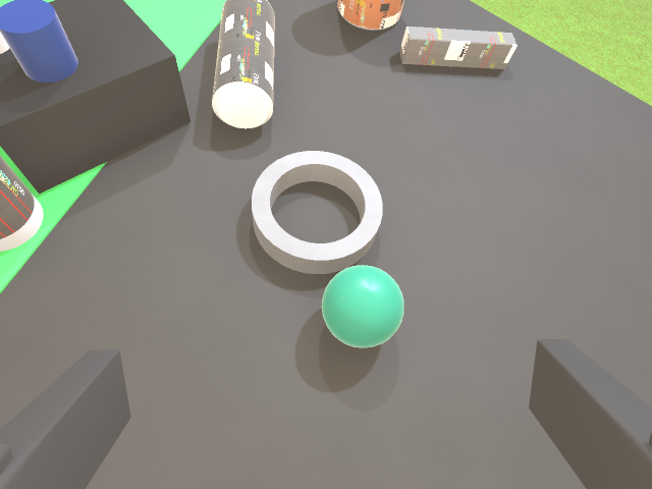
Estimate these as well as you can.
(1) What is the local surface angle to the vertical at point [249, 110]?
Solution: 0 degrees
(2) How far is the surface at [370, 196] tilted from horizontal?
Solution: 1 degree
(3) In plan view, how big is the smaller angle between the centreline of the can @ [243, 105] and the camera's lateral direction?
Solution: 87 degrees
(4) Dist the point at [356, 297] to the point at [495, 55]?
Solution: 35 centimeters
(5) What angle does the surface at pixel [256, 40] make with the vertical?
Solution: 66 degrees
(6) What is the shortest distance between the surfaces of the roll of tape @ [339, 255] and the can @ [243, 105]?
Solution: 5 centimeters
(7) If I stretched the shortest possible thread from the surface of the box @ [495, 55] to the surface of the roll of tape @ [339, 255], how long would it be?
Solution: 17 centimeters
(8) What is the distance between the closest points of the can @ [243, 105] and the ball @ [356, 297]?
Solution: 17 centimeters
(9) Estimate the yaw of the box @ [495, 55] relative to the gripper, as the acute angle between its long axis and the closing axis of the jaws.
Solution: 2 degrees
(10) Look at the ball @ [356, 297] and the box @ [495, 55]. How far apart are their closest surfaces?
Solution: 27 centimeters
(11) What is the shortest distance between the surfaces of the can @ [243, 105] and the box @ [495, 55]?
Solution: 14 centimeters
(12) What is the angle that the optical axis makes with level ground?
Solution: 61 degrees
